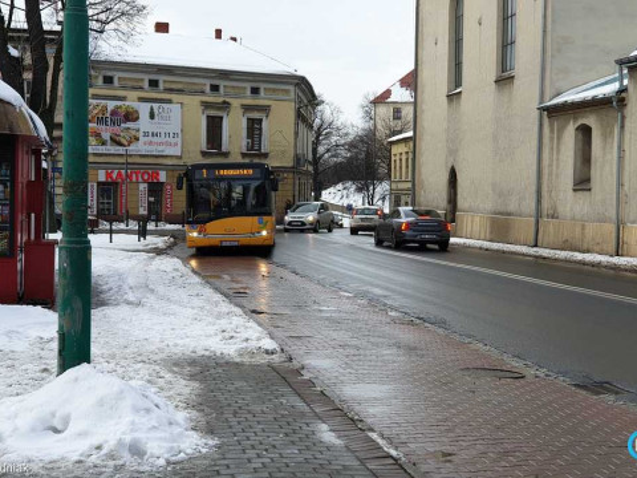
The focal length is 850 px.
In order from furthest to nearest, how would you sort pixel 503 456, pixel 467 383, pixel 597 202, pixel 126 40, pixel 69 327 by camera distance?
pixel 126 40 → pixel 597 202 → pixel 467 383 → pixel 69 327 → pixel 503 456

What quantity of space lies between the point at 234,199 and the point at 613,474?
22.0 m

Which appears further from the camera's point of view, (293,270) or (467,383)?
(293,270)

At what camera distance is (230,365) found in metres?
8.06

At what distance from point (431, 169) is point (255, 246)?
1735 cm

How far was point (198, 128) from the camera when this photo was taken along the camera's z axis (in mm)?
56869

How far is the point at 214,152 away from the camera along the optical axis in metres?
57.1

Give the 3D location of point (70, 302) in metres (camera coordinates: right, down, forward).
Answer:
(-1.83, 0.47, 6.38)

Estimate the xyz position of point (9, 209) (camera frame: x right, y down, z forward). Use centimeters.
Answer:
(-397, -38, 1114)

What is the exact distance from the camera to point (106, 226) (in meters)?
51.8

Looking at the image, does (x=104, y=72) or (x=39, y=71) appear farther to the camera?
(x=104, y=72)

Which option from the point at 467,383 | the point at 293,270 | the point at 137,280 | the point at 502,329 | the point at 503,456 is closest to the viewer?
the point at 503,456

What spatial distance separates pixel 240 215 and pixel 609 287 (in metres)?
12.9

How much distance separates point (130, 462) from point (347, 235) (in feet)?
127

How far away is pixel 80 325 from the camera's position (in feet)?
21.0

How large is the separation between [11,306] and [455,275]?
10.6 meters

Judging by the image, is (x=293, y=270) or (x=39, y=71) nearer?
(x=293, y=270)

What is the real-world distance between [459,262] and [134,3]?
14846mm

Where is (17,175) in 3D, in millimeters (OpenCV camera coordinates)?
(-3849, -808, 11082)

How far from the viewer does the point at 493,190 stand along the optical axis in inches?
1335

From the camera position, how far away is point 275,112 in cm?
5871

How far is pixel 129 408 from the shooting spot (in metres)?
5.46

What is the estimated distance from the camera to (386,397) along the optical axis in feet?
23.1
